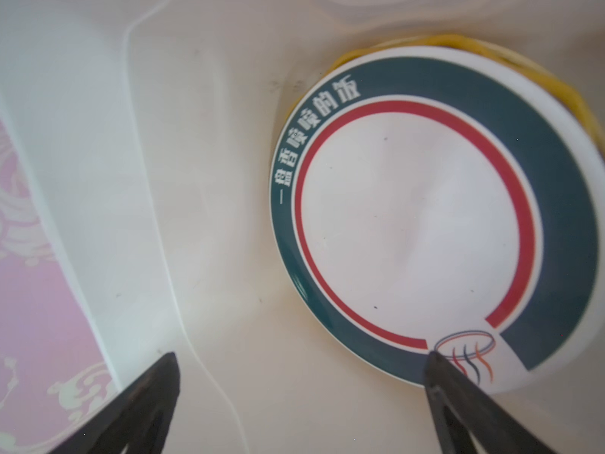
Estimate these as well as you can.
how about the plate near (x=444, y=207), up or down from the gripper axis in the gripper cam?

It has to go up to point at the plate.

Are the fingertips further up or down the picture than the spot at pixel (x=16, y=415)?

In the picture, the fingertips appear further up.

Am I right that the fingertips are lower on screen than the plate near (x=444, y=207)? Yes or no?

Yes.

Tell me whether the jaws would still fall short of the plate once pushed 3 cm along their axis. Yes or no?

yes

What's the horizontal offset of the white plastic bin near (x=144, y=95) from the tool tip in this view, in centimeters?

It comes to 7.8 cm left.

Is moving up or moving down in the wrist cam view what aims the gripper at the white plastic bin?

Looks like up.

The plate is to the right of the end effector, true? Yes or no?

yes

